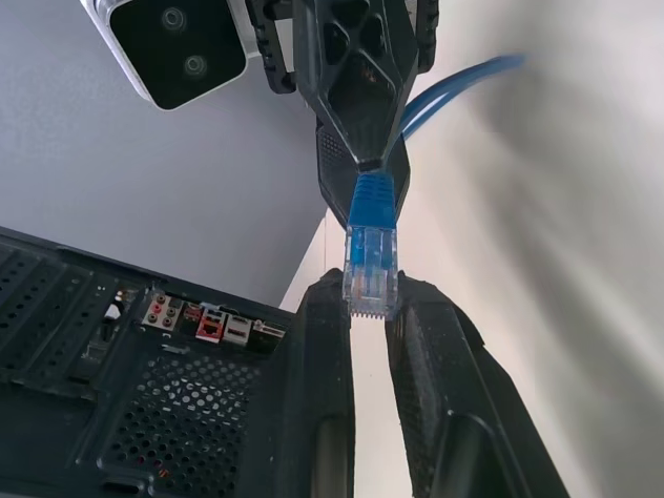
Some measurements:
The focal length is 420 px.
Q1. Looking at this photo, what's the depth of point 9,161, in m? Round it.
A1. 0.72 m

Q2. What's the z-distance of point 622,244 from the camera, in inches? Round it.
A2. 6 in

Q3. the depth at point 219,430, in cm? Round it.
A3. 28 cm

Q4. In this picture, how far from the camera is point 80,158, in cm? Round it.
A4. 73 cm

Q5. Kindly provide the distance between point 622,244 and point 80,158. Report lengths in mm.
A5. 815 mm

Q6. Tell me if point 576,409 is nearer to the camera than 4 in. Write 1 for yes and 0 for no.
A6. 0

